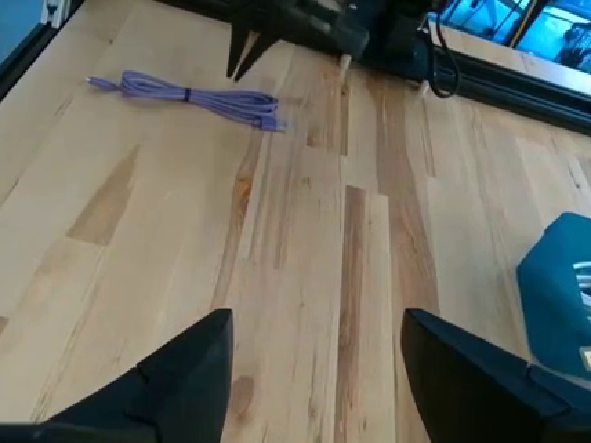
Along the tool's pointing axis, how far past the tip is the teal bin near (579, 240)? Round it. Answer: It's 26 centimeters.
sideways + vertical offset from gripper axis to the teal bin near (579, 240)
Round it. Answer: The gripper should go 24 centimeters to the right and 7 centimeters down.
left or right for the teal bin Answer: Right, no doubt.
